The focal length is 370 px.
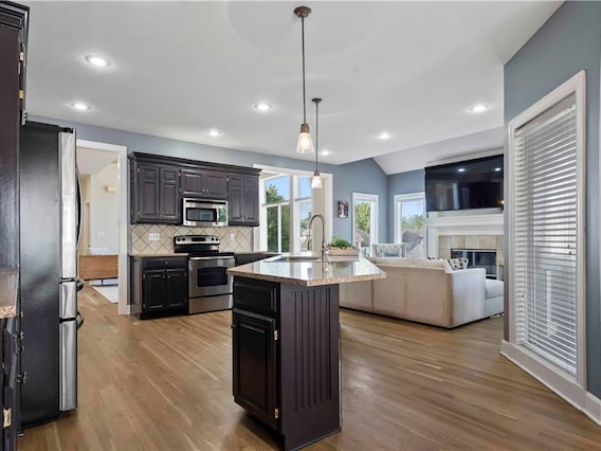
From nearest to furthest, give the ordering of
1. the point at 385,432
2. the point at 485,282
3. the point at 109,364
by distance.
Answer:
the point at 385,432
the point at 109,364
the point at 485,282

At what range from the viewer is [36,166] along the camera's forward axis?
2116 millimetres

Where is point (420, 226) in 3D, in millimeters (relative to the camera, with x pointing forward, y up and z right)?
(9026, -13, 2868)

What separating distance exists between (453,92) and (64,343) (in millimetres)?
4179

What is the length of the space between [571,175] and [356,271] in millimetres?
1732

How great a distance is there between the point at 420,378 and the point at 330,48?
8.73 ft

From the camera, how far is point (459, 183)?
774 centimetres

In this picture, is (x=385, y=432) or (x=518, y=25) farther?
(x=518, y=25)

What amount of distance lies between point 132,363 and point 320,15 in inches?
123

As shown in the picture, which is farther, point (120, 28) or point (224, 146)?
point (224, 146)

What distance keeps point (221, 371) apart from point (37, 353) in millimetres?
1332

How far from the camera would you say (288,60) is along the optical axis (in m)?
3.22

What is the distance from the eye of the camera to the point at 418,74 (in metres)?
3.57

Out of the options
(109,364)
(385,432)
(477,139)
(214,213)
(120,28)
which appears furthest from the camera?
(477,139)

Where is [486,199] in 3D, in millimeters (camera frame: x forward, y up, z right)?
(7377, 504, 3607)

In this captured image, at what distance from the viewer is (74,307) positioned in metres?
2.31

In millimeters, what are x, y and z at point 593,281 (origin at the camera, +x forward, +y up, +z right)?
(2311, -336, 1766)

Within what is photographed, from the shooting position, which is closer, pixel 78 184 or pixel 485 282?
pixel 78 184

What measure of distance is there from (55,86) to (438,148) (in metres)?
6.81

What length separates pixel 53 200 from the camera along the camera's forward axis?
2154mm

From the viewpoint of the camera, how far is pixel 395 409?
2.37m

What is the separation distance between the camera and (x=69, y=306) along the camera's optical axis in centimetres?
229

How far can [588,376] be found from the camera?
2341 millimetres
